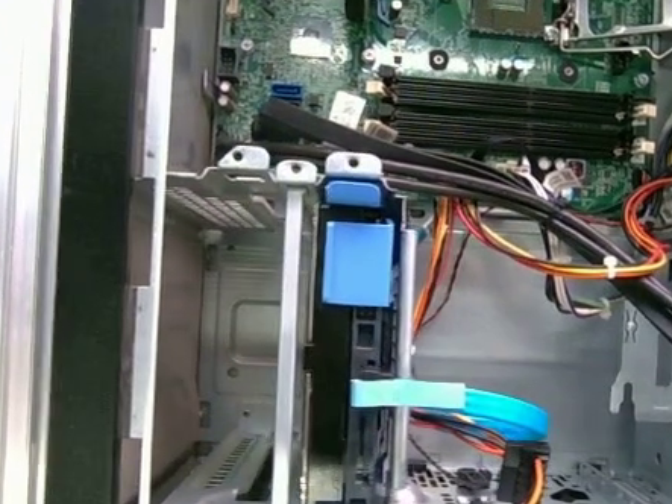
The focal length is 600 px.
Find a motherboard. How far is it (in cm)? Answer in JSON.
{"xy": [413, 37], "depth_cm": 33.5}
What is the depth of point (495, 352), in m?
0.358
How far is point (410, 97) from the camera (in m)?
0.328
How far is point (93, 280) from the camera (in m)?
0.168
